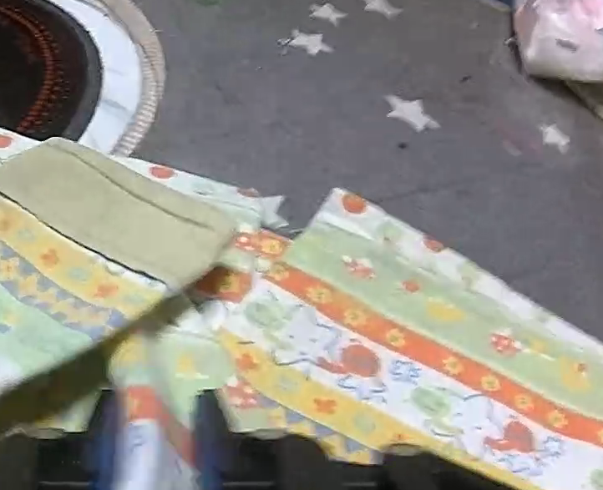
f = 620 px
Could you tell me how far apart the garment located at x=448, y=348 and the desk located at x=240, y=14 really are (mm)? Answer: 235
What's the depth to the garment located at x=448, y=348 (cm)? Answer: 21.5
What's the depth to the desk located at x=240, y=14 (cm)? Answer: 35.1
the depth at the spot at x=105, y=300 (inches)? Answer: 6.3
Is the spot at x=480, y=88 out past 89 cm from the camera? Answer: No.
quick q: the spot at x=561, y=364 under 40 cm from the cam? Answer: Yes.
